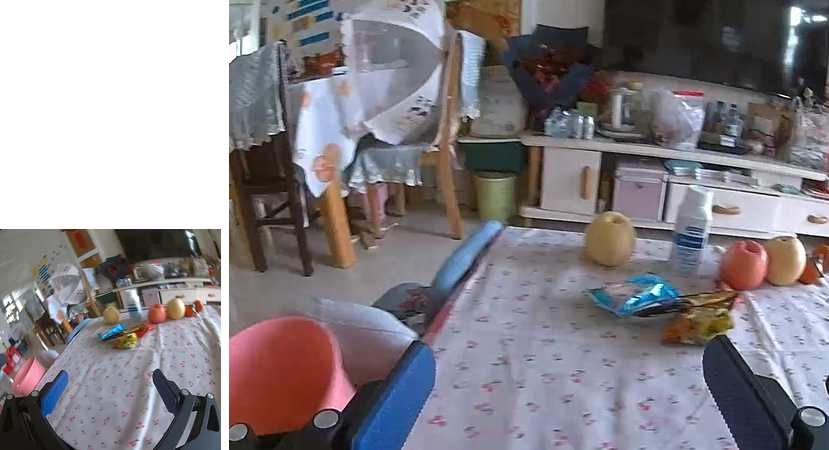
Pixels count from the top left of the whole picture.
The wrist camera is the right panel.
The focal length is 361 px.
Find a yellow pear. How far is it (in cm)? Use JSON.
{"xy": [610, 237], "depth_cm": 52.1}
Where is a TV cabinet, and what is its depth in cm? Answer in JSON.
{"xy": [740, 219], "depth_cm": 151.7}
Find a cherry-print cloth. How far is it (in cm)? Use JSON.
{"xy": [574, 449], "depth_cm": 26.6}
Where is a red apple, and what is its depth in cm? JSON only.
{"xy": [744, 263], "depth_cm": 47.4}
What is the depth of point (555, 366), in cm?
35.5
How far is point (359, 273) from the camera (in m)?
1.271
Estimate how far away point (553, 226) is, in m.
1.664
